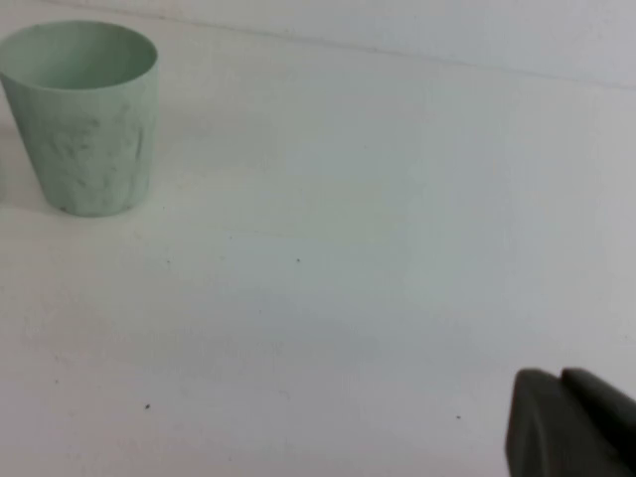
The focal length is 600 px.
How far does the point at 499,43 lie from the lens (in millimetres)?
553

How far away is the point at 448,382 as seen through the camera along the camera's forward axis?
29.0 centimetres

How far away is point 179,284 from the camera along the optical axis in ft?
1.024

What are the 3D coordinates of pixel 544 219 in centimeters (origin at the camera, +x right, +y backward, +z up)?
(15.0, -39.9, 2.1)

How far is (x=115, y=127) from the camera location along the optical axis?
0.974 feet

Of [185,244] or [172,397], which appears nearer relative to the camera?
[172,397]

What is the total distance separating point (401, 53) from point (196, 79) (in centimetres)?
19.9

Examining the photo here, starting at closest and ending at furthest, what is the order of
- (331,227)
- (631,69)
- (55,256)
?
1. (55,256)
2. (331,227)
3. (631,69)

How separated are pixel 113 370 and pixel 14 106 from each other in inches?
5.33

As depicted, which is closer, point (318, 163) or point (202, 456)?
point (202, 456)

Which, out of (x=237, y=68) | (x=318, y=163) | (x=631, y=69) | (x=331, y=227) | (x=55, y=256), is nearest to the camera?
(x=55, y=256)

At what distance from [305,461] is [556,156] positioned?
1.062 ft

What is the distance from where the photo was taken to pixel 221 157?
15.85 inches

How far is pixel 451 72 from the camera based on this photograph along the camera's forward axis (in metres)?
0.547

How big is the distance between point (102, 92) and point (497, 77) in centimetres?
38.8

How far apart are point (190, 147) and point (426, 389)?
0.226 metres

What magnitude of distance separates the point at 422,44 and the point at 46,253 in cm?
39.0

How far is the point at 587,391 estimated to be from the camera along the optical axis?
0.104 meters

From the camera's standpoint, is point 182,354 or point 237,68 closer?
point 182,354

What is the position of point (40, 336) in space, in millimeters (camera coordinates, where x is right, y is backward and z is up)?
(-126, -277, -39)

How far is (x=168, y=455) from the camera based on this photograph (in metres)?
0.244

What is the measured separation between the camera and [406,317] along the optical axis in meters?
0.318

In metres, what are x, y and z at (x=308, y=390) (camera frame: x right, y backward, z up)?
(-0.003, -0.276, -0.063)
